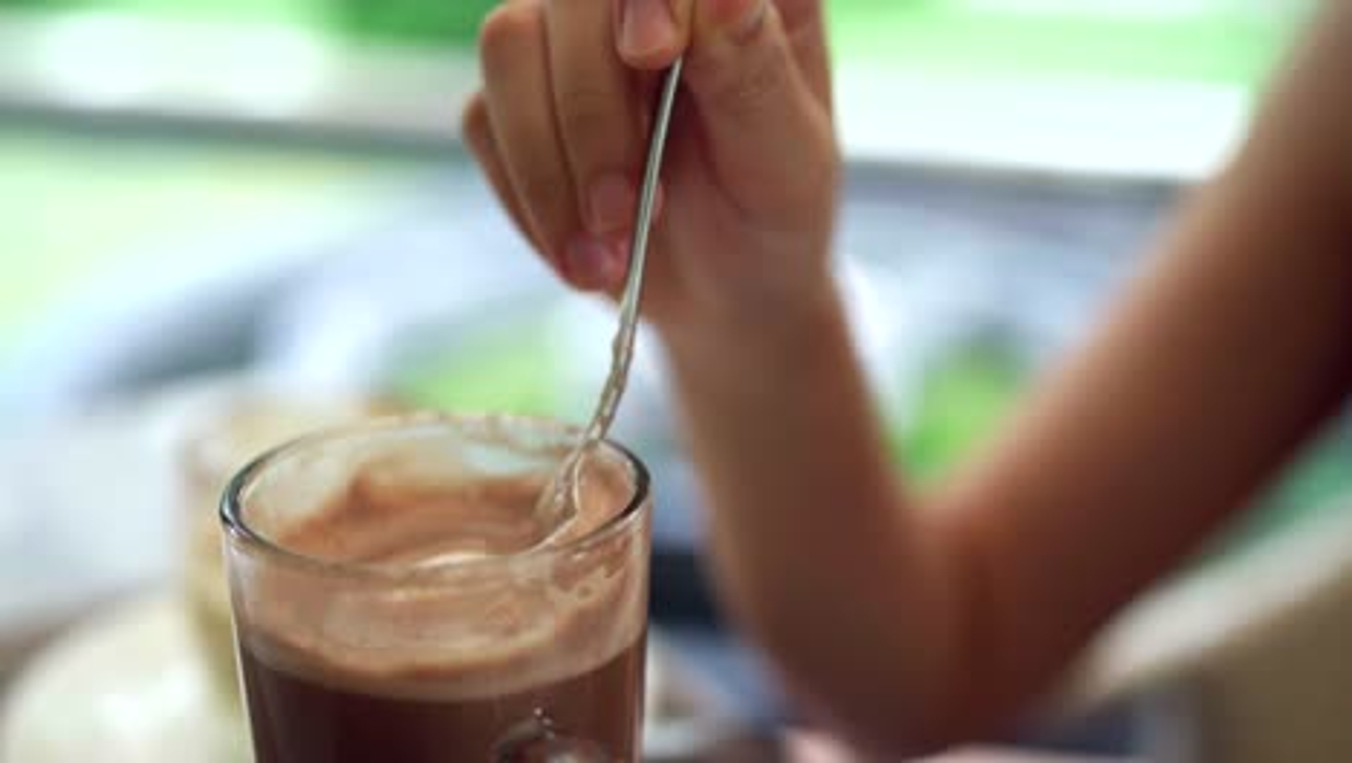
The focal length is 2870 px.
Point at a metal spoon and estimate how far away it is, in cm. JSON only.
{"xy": [628, 319], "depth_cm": 56.4}
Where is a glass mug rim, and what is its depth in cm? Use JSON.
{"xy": [440, 570], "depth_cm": 50.9}
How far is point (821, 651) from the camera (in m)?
0.823
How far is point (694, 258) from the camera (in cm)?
66.0
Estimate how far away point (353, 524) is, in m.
0.554
